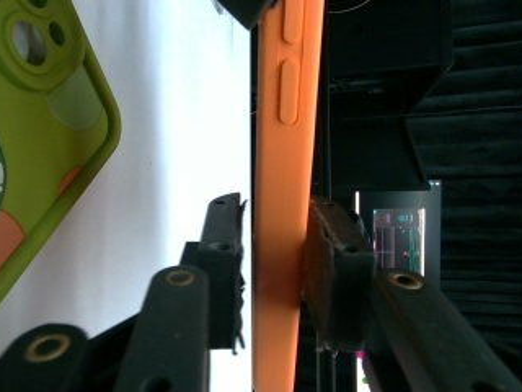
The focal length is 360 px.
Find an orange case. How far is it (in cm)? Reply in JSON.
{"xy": [292, 20], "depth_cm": 7.0}
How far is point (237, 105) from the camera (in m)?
0.38
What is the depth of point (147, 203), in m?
0.20
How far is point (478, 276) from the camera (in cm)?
194.4
